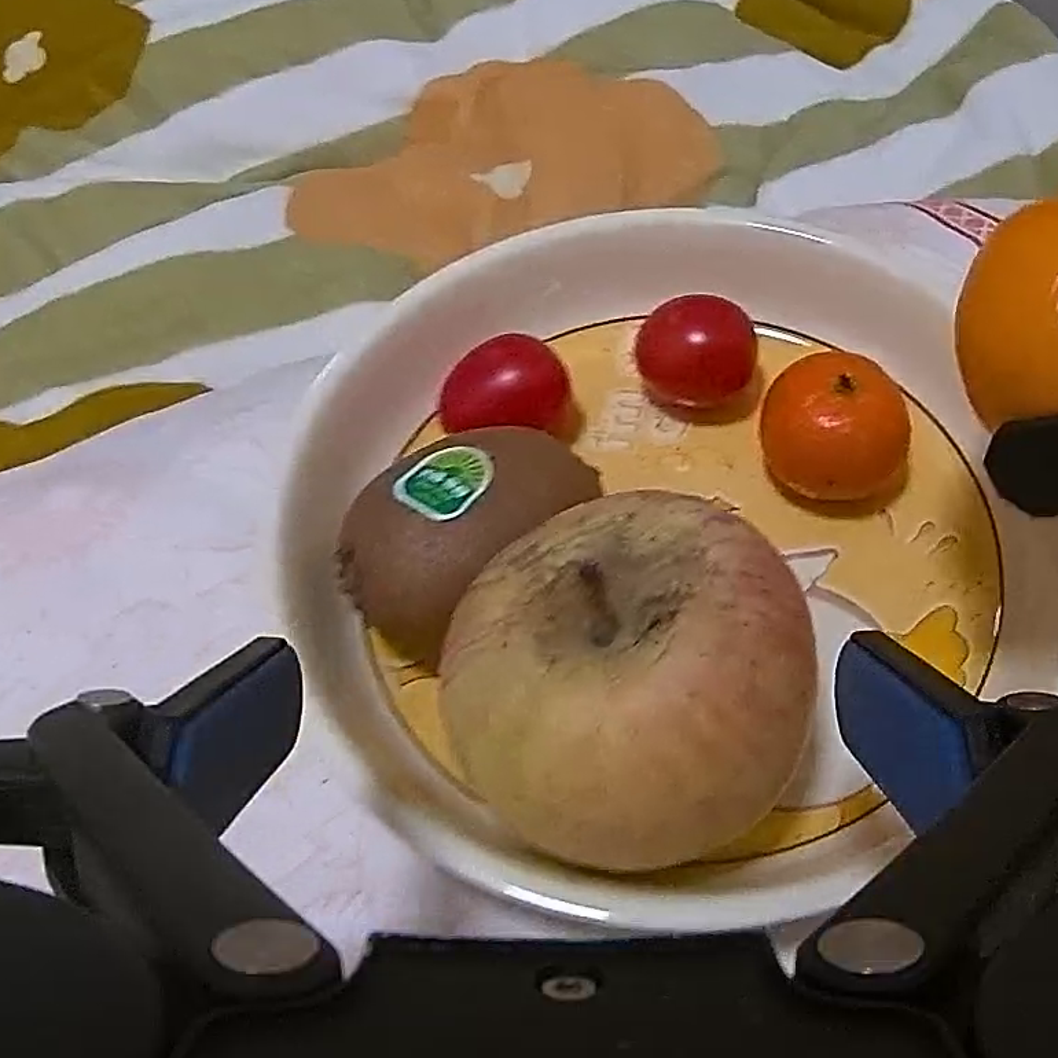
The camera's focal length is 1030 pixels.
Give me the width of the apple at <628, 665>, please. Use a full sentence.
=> From the image, the width of the apple at <628, 665> is estimated at 6.8 centimeters.
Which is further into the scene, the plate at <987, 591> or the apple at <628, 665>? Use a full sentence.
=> Between the plate at <987, 591> and the apple at <628, 665>, the object deeper in the scene is the plate.
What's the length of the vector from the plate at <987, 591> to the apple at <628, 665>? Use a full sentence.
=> The distance from the plate at <987, 591> to the apple at <628, 665> is 11.6 centimeters.
